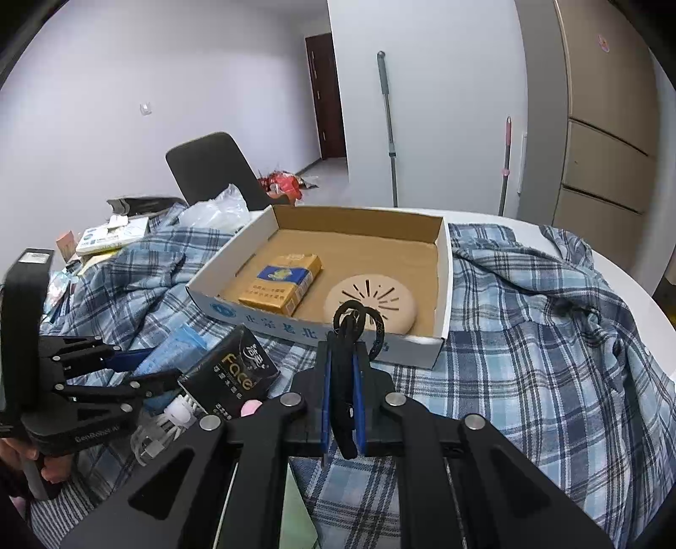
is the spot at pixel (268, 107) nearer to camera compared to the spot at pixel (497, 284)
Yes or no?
No
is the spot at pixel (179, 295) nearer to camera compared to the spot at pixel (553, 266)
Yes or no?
No
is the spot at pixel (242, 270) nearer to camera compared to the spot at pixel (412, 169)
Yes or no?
Yes
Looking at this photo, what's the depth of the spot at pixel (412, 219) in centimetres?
30.0 centimetres
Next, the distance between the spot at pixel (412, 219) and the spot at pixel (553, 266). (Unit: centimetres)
17.7 centimetres
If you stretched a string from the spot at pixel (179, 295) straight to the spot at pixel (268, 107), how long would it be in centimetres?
298.3 centimetres
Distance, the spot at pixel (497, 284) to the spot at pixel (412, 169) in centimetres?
113.8 centimetres
